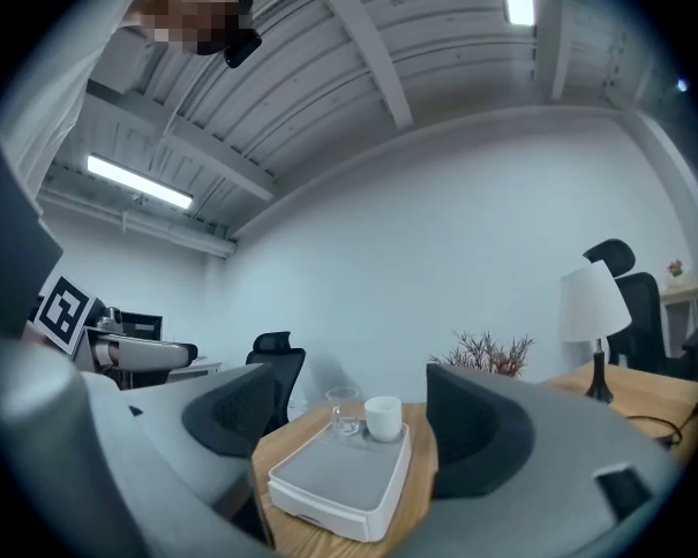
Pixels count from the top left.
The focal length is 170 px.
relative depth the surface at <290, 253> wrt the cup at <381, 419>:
1.49 metres.
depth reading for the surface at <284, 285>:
1.76 metres.
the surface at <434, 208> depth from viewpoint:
1.14 metres.
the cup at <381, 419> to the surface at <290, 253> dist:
1.75 metres.
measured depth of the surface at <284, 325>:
1.65 metres.
